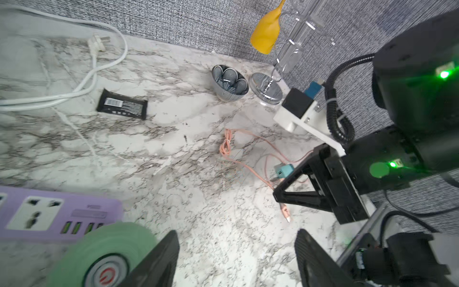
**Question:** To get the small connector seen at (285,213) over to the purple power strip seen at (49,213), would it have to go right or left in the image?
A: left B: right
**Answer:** A

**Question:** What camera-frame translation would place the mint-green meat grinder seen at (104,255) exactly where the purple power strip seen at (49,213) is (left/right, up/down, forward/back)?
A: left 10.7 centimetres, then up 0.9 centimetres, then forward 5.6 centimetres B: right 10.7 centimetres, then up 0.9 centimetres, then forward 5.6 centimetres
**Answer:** A

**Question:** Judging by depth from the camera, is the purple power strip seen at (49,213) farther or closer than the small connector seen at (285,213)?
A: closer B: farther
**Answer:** A

